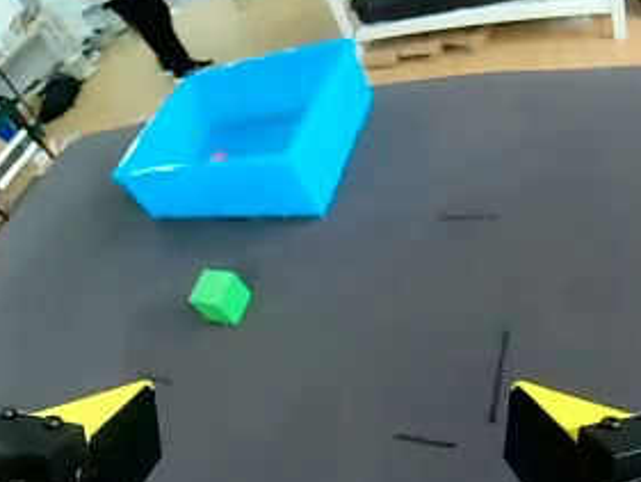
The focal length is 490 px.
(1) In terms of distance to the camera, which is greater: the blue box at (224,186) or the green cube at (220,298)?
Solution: blue box
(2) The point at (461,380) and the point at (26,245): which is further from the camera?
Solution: point at (26,245)
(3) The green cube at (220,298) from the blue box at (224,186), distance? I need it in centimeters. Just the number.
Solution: 10.4
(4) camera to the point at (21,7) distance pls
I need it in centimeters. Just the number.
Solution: 369.8
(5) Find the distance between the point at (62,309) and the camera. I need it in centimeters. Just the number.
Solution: 48.2
